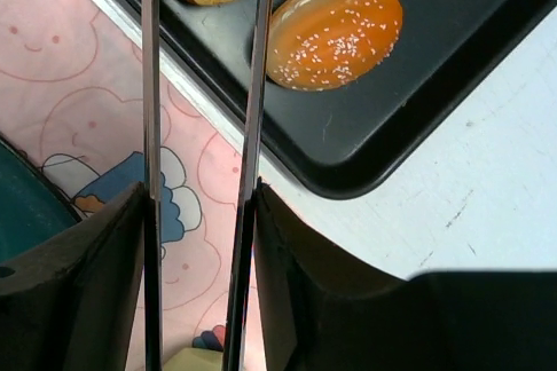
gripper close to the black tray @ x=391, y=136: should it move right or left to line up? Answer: Right.
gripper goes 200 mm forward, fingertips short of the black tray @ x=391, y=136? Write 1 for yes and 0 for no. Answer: 0
